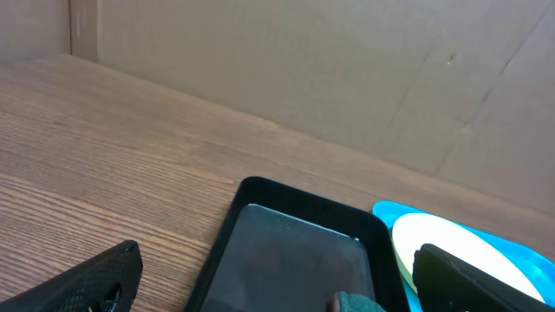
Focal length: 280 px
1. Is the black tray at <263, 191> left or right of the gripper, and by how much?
left 1.9 cm
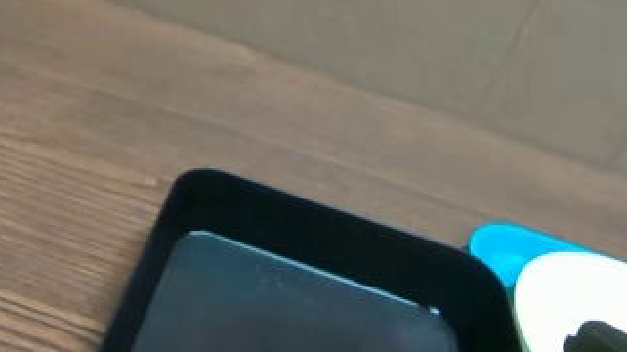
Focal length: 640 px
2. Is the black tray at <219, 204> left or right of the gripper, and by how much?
left 2.2 cm
